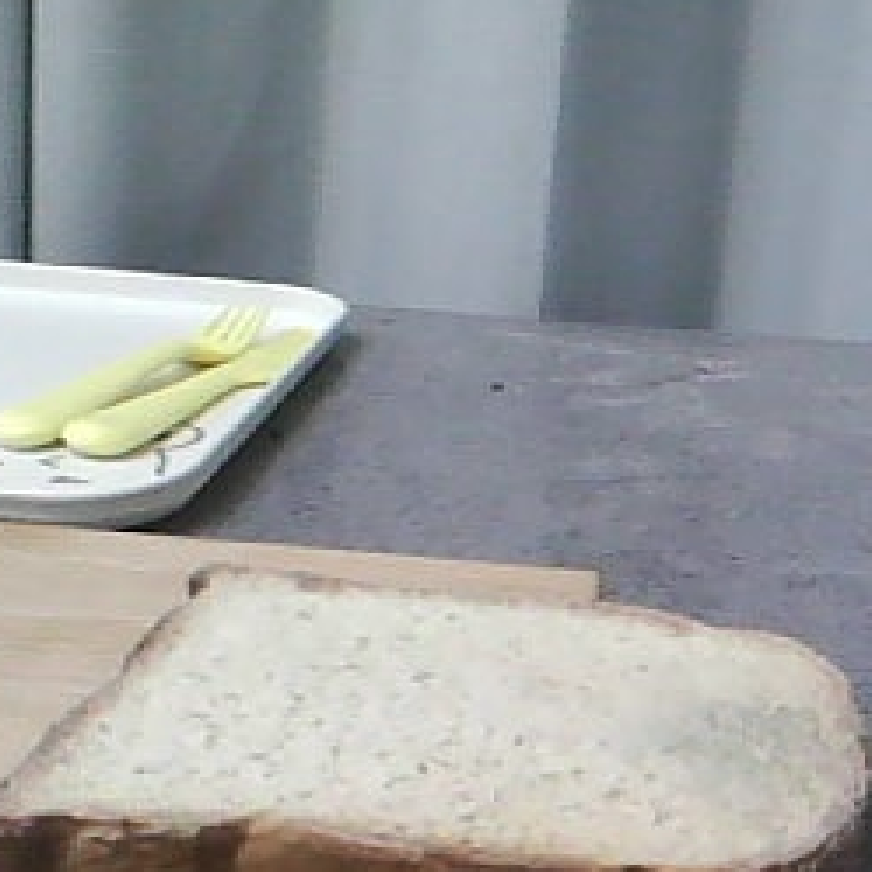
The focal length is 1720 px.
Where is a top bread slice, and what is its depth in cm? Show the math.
Position in the image: (439, 775)
Opposite edges: (45, 736), (861, 813)
Size in the image = √((861 − 45)² + (813 − 736)²) = 820 px
Physical size ≈ 13.6 cm
Depth = focal length × physical size / size in the image = 1720 × 13.6 / 820 = 28.5 cm
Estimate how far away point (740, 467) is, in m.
0.56
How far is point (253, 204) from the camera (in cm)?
76.9
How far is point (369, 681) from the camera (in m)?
0.32
